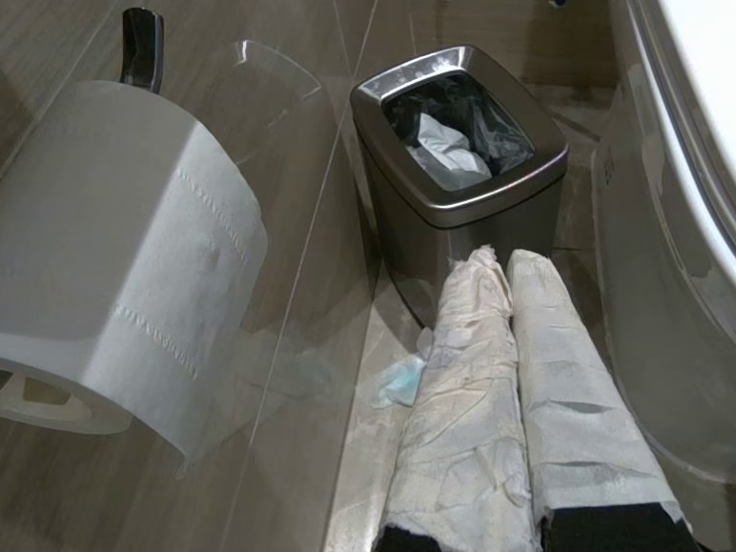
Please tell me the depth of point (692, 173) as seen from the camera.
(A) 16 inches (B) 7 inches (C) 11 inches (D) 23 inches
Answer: (A) 16 inches
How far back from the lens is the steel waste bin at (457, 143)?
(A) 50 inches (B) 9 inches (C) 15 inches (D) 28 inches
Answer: (D) 28 inches
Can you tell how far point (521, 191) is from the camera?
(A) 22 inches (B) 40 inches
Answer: (A) 22 inches
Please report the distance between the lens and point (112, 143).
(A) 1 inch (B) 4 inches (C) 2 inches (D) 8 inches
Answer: (D) 8 inches
